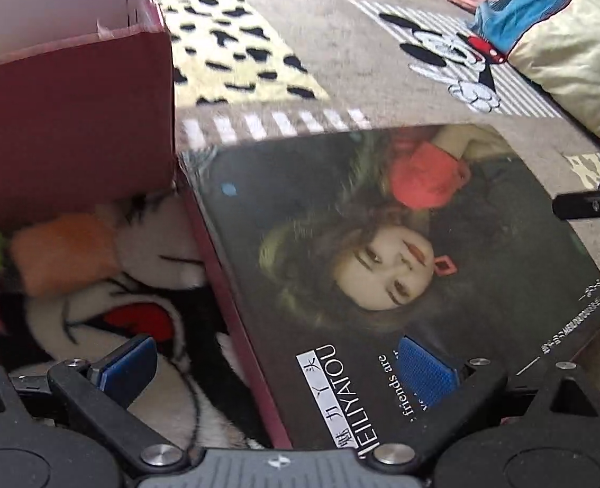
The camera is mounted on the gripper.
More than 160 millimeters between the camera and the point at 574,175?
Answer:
Yes
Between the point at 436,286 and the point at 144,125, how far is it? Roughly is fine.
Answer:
172 millimeters
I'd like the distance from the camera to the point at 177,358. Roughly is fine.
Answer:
175 millimeters
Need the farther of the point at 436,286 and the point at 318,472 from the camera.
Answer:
The point at 436,286
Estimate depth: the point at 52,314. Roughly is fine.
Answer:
167 millimeters
